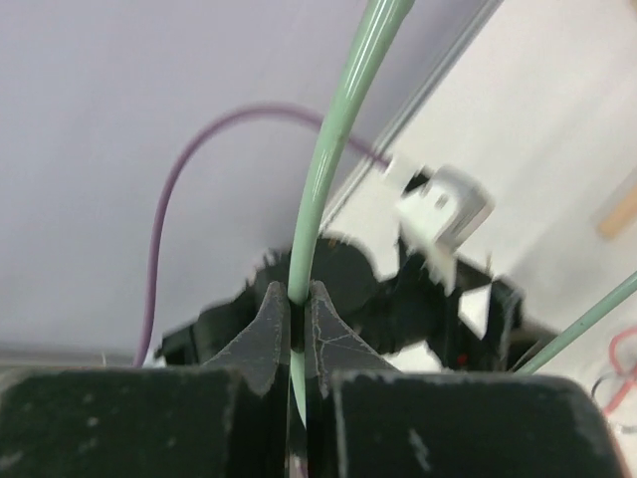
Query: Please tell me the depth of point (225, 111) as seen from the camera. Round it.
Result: About 57 cm from the camera.
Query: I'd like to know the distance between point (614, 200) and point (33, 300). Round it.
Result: Approximately 74 cm.
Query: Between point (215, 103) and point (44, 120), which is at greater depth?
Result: Farther: point (215, 103)
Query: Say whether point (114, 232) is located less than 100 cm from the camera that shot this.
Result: yes
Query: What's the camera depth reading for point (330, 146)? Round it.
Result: Close to 10 cm.
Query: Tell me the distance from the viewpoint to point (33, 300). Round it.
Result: Its depth is about 60 cm.
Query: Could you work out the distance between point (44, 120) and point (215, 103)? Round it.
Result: Best guess: 20 cm.
